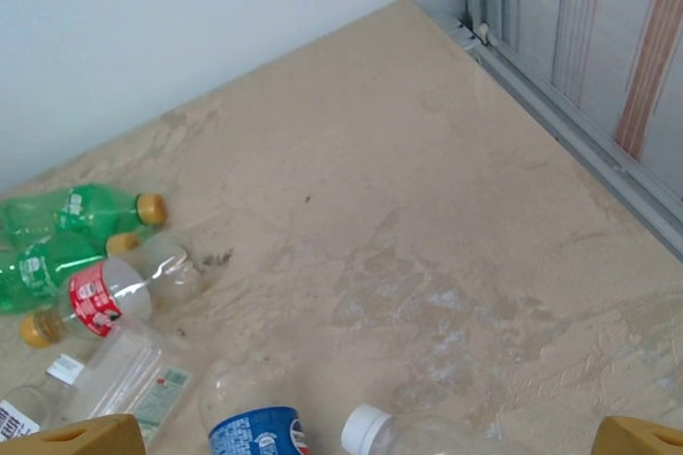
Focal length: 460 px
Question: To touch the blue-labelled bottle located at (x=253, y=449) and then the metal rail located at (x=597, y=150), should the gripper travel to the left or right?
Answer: right

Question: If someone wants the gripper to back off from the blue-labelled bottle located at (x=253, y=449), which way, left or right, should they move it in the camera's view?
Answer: right

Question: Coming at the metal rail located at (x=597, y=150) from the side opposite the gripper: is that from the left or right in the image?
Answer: right

